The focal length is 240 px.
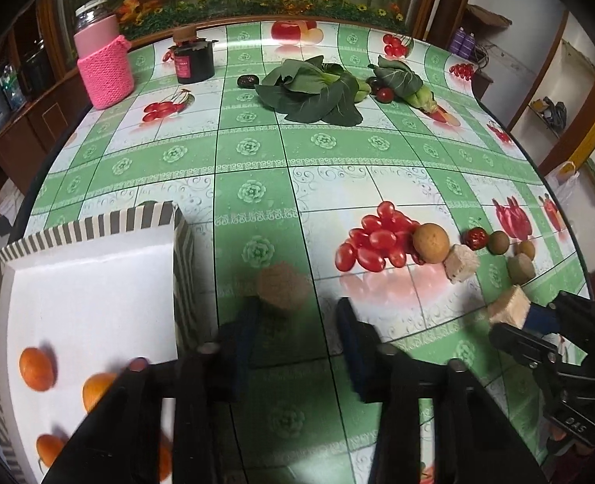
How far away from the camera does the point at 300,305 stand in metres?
0.135

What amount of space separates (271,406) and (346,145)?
0.699ft

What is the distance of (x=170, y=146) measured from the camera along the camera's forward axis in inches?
7.53

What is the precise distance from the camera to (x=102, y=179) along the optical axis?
0.169 metres

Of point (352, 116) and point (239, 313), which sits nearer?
point (239, 313)

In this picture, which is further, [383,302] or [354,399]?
[383,302]

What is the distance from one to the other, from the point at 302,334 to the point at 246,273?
4.9cm

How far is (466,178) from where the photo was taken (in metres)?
0.217

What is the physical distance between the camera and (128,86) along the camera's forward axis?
0.239 m

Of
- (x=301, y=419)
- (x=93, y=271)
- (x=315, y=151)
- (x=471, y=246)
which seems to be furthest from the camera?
(x=315, y=151)

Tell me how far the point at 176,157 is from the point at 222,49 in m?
0.283

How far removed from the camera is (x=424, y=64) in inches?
13.74

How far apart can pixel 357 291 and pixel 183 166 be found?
16.6cm

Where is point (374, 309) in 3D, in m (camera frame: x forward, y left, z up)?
(0.138, -0.047, -0.041)

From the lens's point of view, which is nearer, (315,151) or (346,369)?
(346,369)

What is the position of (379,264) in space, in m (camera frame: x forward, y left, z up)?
(0.152, -0.054, -0.015)

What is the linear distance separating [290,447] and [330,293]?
9.4 centimetres

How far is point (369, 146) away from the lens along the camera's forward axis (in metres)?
0.213

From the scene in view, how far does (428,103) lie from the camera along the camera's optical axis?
25.9 centimetres

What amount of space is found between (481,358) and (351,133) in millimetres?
233

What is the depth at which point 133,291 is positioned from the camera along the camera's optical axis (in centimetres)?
12.4

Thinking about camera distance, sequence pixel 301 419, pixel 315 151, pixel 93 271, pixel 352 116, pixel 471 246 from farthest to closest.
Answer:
pixel 352 116 > pixel 315 151 > pixel 471 246 > pixel 93 271 > pixel 301 419

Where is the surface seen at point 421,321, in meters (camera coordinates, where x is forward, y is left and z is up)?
(0.136, -0.081, -0.051)
